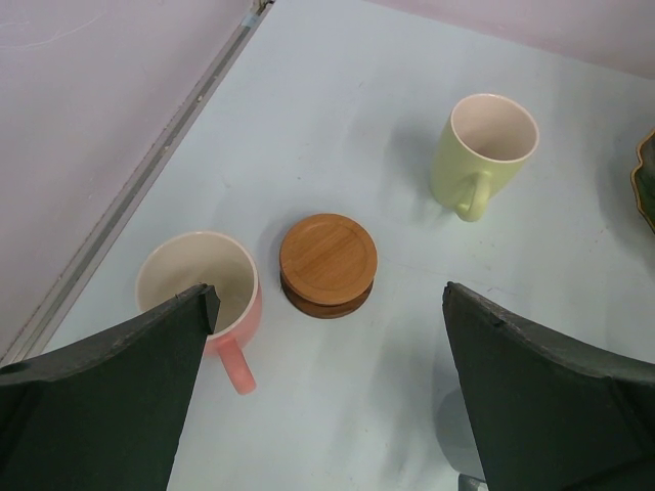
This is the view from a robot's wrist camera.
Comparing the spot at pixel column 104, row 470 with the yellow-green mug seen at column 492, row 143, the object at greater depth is the yellow-green mug seen at column 492, row 143.
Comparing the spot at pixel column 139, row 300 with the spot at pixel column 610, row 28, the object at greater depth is the spot at pixel column 610, row 28.
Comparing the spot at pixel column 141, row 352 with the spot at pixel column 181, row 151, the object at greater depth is the spot at pixel column 181, row 151.
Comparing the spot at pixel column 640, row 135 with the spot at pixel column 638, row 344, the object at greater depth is the spot at pixel column 640, row 135.
